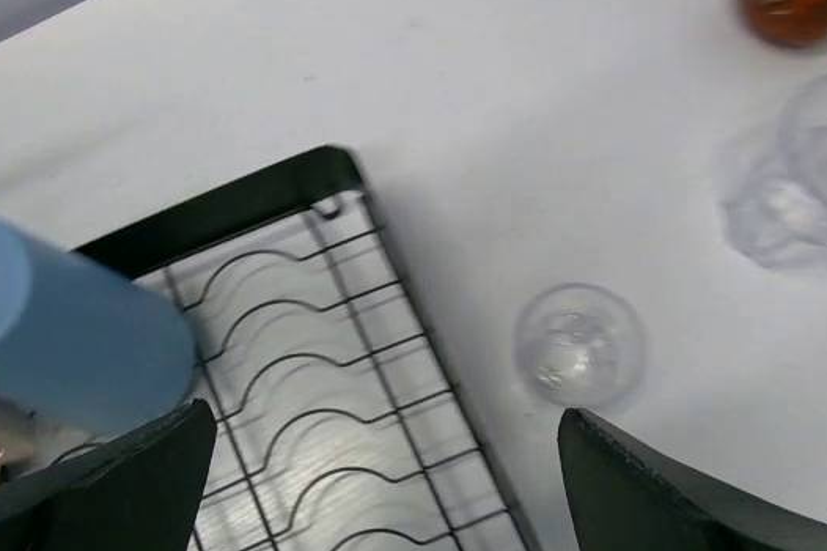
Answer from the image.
Prompt: If the image were mistakenly rotated 180 degrees, which side of centre would the blue tumbler land on, left or right?
Response: right

Prompt: Left or right: which direction should I push the blue tumbler to close its gap with the photo's centre line?
Response: right

